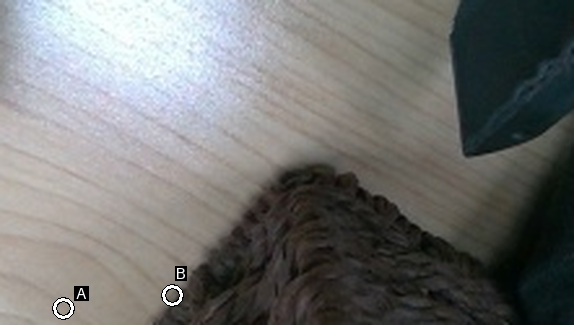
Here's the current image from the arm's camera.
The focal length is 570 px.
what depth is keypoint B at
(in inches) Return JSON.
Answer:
{"answer_in": 4.9}
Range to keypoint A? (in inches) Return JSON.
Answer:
{"answer_in": 4.9}
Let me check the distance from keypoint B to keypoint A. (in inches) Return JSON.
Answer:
{"answer_in": 1.0}
